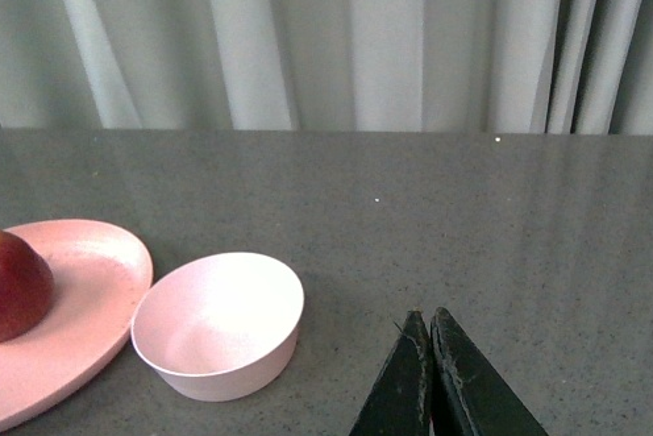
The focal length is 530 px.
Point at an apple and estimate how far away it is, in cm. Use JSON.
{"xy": [9, 282], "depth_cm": 38.4}
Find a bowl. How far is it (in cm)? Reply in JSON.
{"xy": [215, 326], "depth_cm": 41.0}
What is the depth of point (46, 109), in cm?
75.5
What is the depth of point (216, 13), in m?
0.643
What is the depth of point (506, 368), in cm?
38.1
